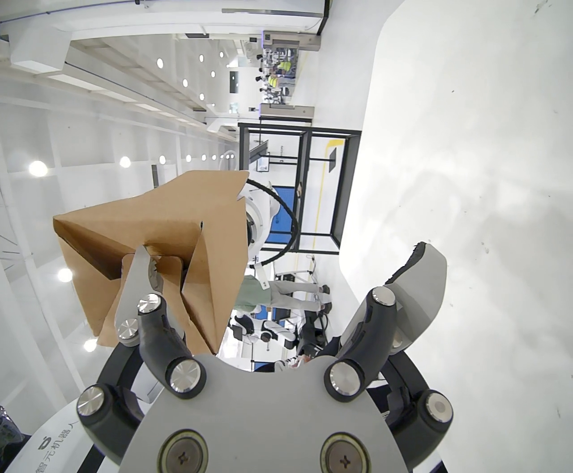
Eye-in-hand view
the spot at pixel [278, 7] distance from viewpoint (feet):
10
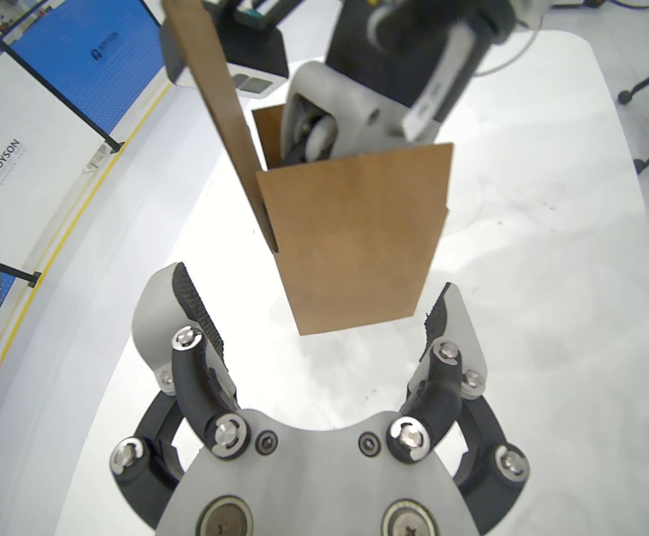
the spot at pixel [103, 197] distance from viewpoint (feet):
6
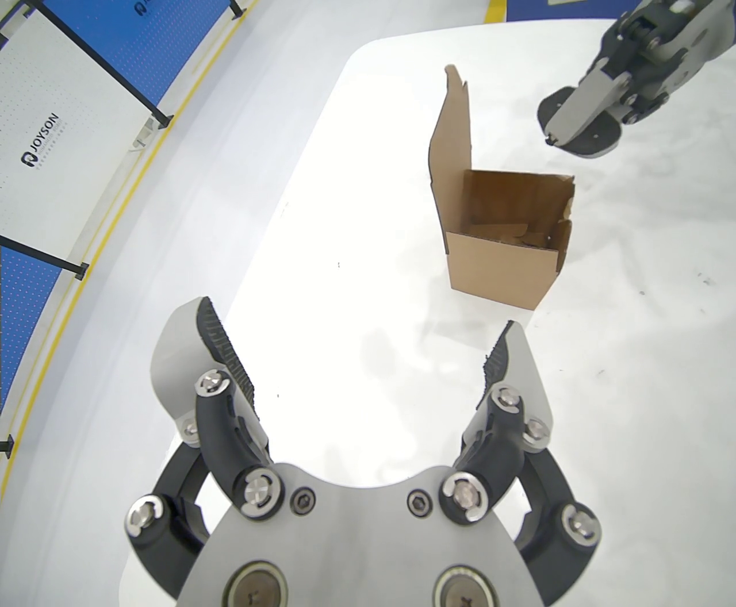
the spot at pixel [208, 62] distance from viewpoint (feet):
8
